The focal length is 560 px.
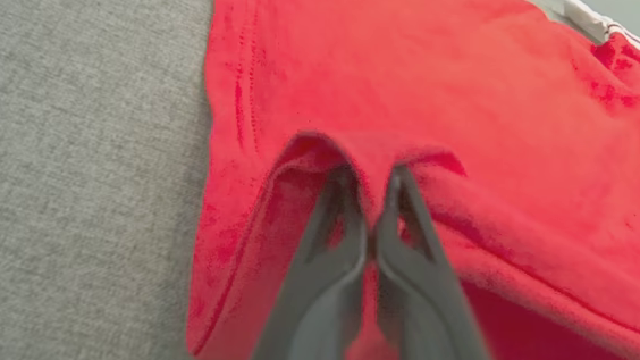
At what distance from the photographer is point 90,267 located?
138 millimetres

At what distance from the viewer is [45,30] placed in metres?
0.17

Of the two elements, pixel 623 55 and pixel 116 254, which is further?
pixel 623 55

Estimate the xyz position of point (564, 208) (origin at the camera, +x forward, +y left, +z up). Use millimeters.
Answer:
(223, -101, -12)

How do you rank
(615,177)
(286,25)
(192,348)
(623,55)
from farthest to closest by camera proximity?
(623,55)
(615,177)
(286,25)
(192,348)

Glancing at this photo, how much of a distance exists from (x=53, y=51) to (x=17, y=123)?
28mm

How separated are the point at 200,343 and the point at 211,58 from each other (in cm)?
9.6

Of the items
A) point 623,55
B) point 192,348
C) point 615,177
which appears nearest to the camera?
point 192,348

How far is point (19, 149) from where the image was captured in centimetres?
14.4

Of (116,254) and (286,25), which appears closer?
(116,254)

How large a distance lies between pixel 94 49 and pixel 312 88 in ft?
0.24

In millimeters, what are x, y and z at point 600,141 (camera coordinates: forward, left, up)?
(268, -141, 19)

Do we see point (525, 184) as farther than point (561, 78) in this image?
No

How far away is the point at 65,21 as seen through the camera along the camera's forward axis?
0.17 meters

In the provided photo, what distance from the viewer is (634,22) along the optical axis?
72.2cm

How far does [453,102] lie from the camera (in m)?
0.23

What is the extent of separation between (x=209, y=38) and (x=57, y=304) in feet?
0.34

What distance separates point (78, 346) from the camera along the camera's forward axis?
0.13 m

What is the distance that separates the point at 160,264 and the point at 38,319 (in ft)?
0.10

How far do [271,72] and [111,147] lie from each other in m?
0.06

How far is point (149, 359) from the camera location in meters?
0.13

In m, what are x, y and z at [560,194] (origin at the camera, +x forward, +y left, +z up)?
(0.227, -0.101, -0.006)

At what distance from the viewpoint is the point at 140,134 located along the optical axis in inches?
6.39
